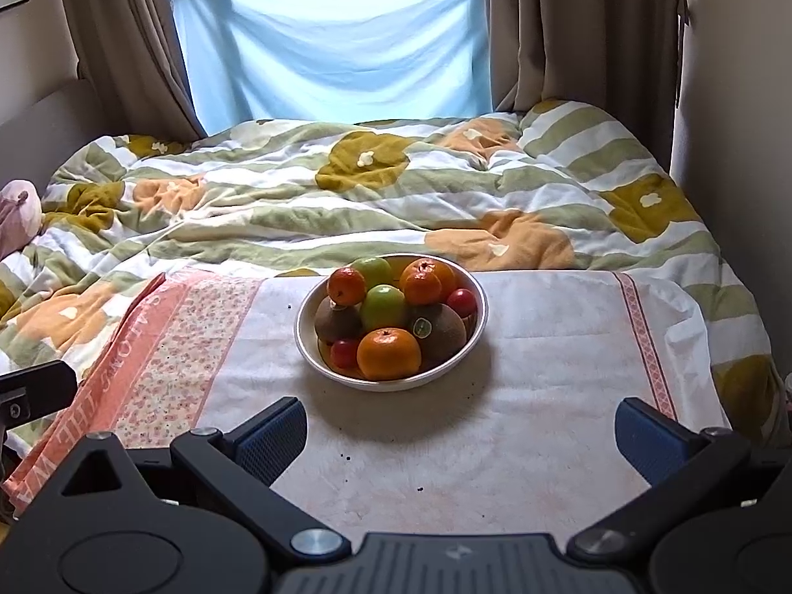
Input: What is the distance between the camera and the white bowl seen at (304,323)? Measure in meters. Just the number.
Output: 0.50
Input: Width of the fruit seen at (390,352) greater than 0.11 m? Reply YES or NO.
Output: NO.
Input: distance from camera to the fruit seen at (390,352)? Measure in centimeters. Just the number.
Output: 43
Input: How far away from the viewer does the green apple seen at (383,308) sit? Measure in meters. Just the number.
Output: 0.48
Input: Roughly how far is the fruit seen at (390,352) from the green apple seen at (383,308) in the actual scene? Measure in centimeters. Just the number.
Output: 6
